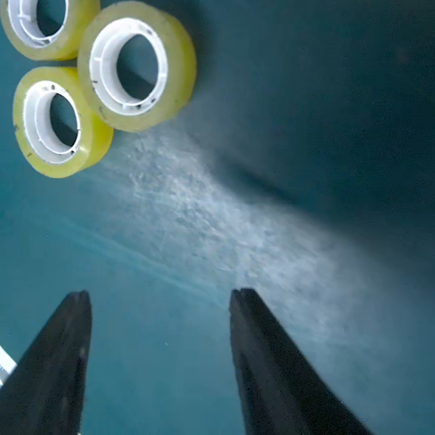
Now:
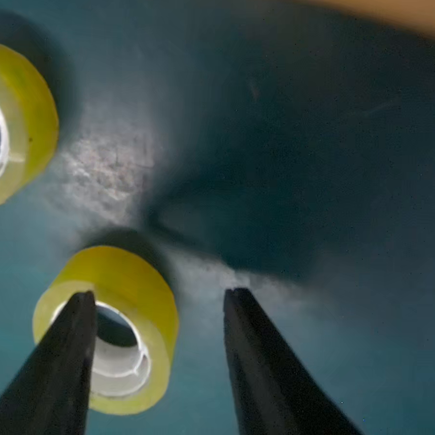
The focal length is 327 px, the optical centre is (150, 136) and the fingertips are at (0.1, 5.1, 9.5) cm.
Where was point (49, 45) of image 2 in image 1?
[203, 17]
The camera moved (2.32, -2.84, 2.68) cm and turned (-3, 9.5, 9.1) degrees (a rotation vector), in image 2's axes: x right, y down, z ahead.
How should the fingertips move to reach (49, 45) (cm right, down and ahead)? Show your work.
Same point in image 1: (203, 17)
Lens distortion: small
With the camera's turn undone = (203, 17) rotated by (3, -9.5, -9.1) degrees = (128, -4)
Disparity in x = 128 - 49 = 79 px
Pixels from centre = 128 - 150 = -22 px
Depth = (focal length * move right - pixels from centre * move ahead) / disparity = (327 * 2.32 - (-22) * 2.68) / 79 = (758.64 - (-58.96)) / 79 = 817.6 / 79 = 10.3 cm
Right of the camera ~ -3.2 cm
Down from the camera ~ -2.7 cm
Offset = (right, down, depth) - fingertips = (-3.2, -2.7, 10.3) - (0.1, 5.1, 9.5) = (-3.3, -7.8, 0.8) cm
Between the fingers? no
